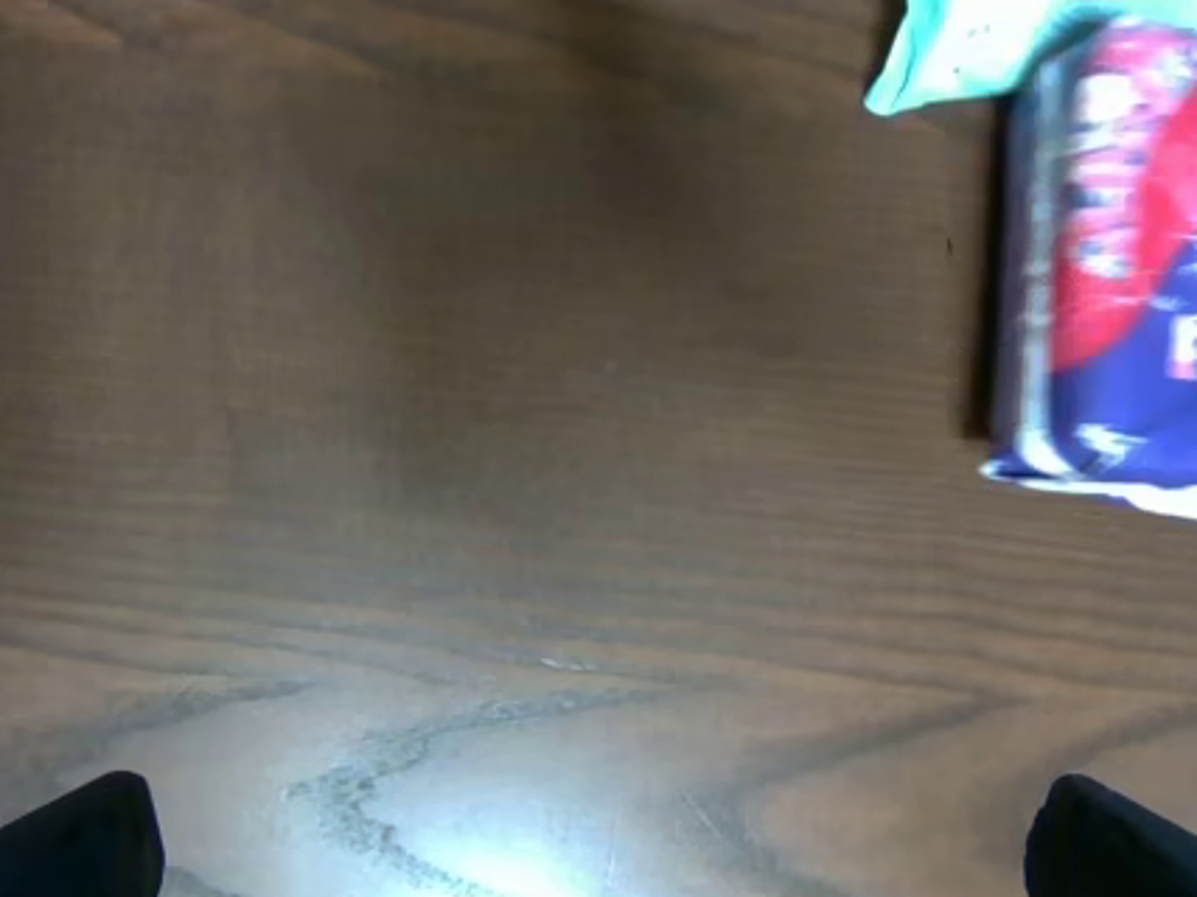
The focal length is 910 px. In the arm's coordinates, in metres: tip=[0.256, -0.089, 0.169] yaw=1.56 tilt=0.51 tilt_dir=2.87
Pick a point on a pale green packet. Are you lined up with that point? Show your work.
Pale green packet: pixel (974, 40)
Where the gripper would land: (503, 636)
Offset right in the picture ≈ 0.146 m
Offset up in the picture ≈ 0.189 m
Picture right, in the arm's axes = (cos(yaw), sin(yaw)) = (cos(1.56), sin(1.56)) = (0.011, 1.000)
Picture up, in the arm's axes = (-sin(yaw), cos(yaw)) = (-1.000, 0.011)
Move = offset right × picture right + offset up × picture up = 0.146 × (0.011, 1.000) + 0.189 × (-1.000, 0.011) = (-0.187, 0.148) m
New position = tip + move = (0.256, -0.089) + (-0.187, 0.148) = (0.069, 0.059) m
Distance to move = √((-0.187)² + 0.148²) = 0.238 m
Lined up (within 0.02 m)? 0.238 ≥ 0.02, so no
